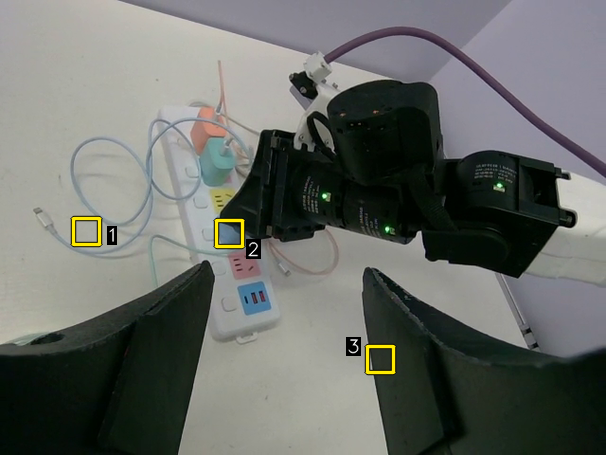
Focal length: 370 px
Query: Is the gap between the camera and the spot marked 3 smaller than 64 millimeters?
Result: no
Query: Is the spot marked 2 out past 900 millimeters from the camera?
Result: no
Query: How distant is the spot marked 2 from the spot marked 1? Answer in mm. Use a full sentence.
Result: The estimated distance from the spot marked 2 to the spot marked 1 is 150 millimeters.
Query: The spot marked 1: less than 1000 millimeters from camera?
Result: yes
